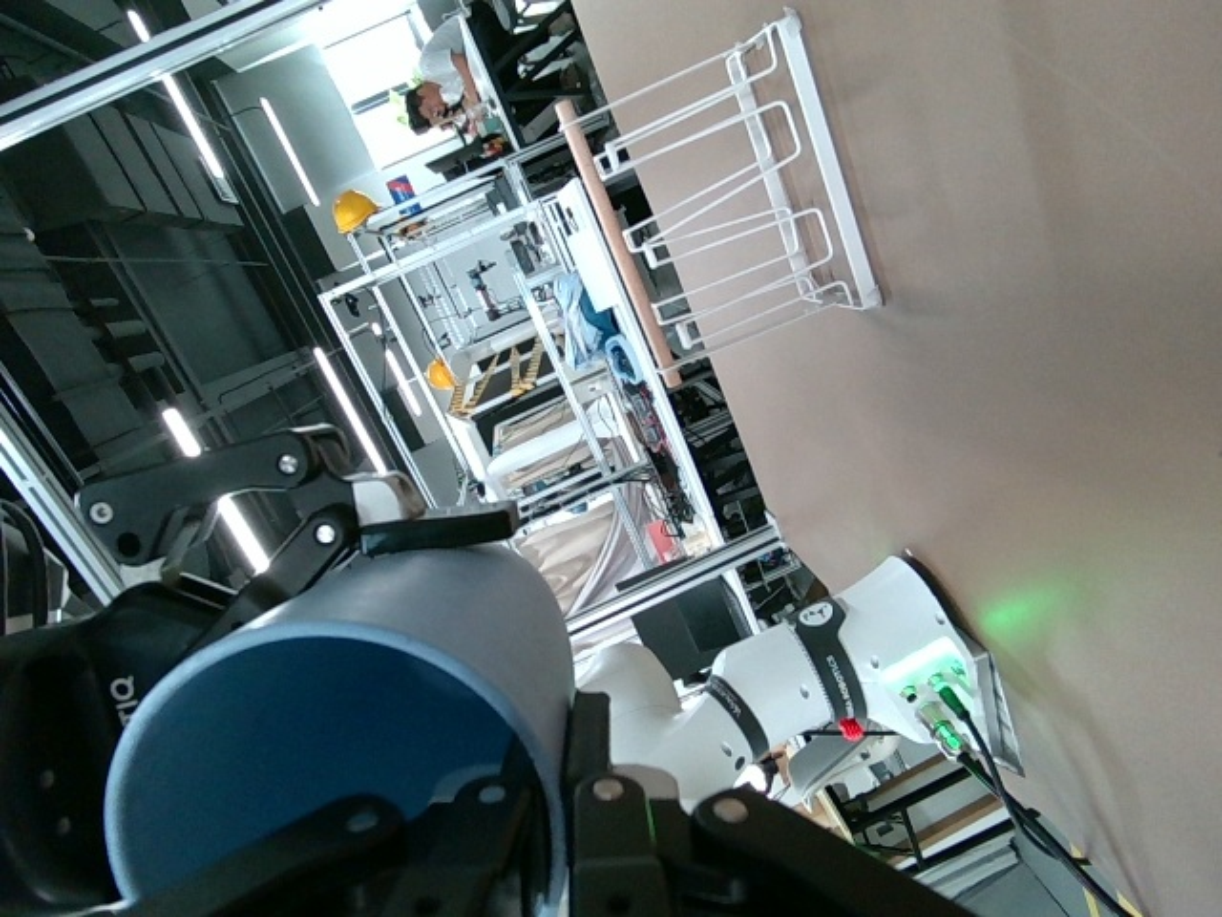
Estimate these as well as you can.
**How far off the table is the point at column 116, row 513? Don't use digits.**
Forty centimetres

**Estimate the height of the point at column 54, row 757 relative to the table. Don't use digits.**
Forty-three centimetres

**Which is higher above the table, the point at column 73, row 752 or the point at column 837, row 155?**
The point at column 73, row 752

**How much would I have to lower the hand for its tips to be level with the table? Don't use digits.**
Thirty centimetres

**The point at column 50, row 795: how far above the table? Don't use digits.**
Forty-three centimetres

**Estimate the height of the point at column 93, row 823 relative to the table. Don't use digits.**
Forty-three centimetres

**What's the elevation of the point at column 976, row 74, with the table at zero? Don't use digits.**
Zero centimetres

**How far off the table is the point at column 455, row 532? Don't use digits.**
Thirty-one centimetres

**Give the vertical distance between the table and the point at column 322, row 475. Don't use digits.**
Thirty-four centimetres

